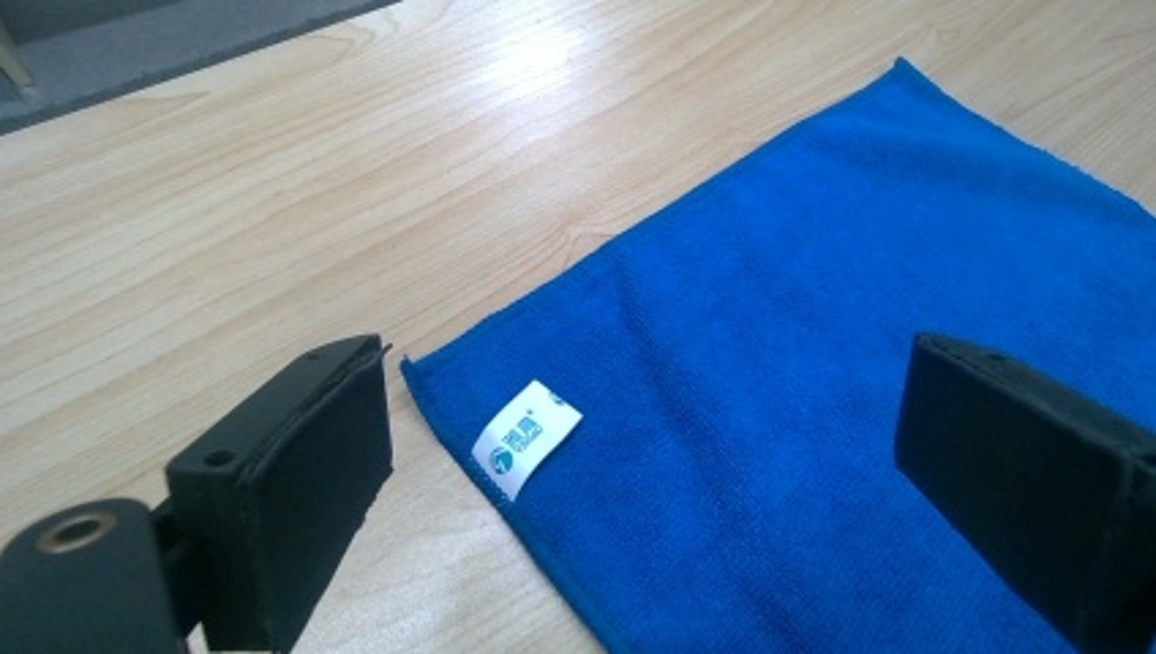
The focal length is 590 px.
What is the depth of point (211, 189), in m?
0.233
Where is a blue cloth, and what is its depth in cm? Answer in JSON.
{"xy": [723, 524], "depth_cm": 17.9}
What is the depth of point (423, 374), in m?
0.196
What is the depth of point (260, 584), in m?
0.062
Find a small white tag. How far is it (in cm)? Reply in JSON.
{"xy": [533, 426], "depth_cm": 18.4}
